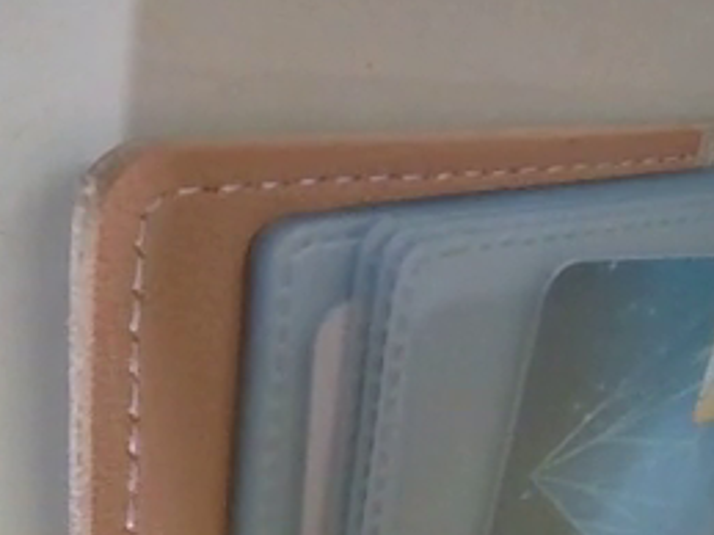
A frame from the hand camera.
please estimate depth for the card holder at (x=119, y=503)
Answer: Along the camera's viewing axis, the card holder at (x=119, y=503) is 75 mm out.
please estimate depth for pixel (x=547, y=89)
Answer: Along the camera's viewing axis, pixel (x=547, y=89) is 91 mm out.
please estimate depth for pixel (x=403, y=395)
Answer: Along the camera's viewing axis, pixel (x=403, y=395) is 84 mm out.
please estimate depth for pixel (x=12, y=62)
Answer: Along the camera's viewing axis, pixel (x=12, y=62) is 66 mm out.
please estimate depth for pixel (x=541, y=233)
Answer: Along the camera's viewing axis, pixel (x=541, y=233) is 88 mm out.
please estimate depth for pixel (x=188, y=119)
Answer: Along the camera's viewing axis, pixel (x=188, y=119) is 74 mm out.
Next: pixel (x=514, y=517) or pixel (x=150, y=481), which is closer to the camera?
Answer: Comparing pixel (x=514, y=517) with pixel (x=150, y=481), the nearer to the camera is pixel (x=150, y=481).
